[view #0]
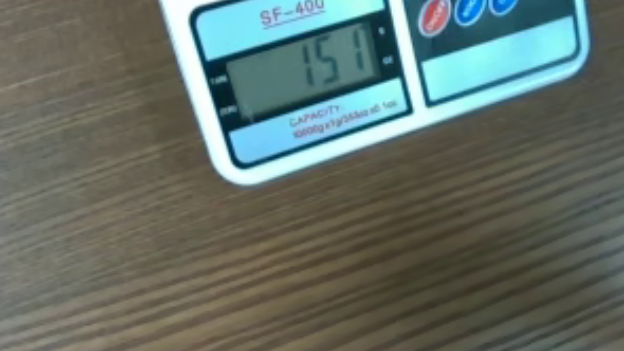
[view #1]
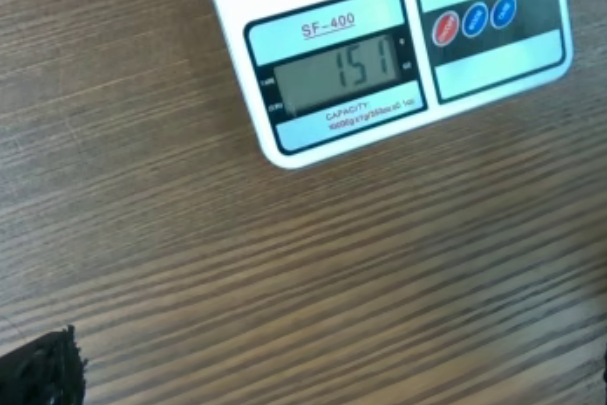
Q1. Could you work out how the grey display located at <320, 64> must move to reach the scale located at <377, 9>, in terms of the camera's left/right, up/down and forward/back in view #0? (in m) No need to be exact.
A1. Right by 0.02 m / up by 0.02 m / forward by 0.00 m.

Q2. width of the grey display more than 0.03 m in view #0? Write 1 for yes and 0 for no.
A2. 0

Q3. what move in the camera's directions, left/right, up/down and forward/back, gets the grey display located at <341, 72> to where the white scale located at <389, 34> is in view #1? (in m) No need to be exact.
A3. Right by 0.02 m / up by 0.02 m / forward by 0.00 m.

